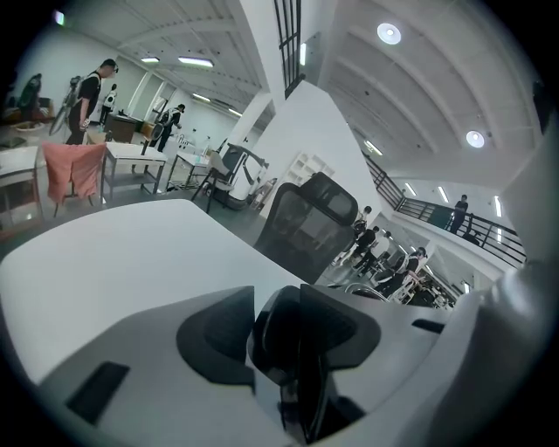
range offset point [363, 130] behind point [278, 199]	487 centimeters
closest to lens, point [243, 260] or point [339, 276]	point [243, 260]
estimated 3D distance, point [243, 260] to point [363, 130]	856 centimeters
